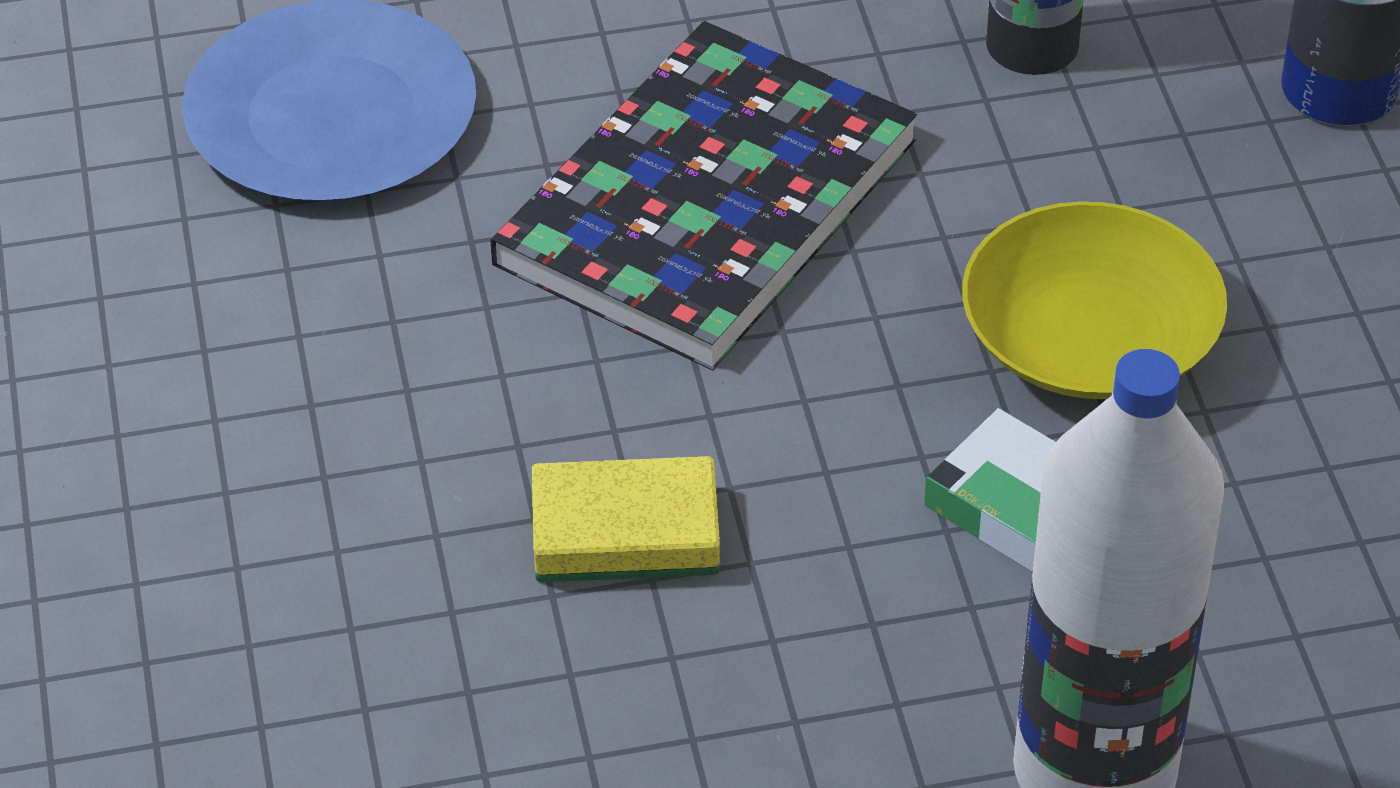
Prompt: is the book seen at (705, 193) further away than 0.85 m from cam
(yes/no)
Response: Yes.

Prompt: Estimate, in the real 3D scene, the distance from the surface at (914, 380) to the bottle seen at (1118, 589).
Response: 0.39 m.

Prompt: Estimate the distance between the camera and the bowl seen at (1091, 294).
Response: 2.08 m.

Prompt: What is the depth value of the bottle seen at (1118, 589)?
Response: 1.67 m.

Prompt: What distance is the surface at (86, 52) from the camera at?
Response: 2.24 m.

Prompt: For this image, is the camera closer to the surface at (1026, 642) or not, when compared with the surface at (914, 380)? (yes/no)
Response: Yes.

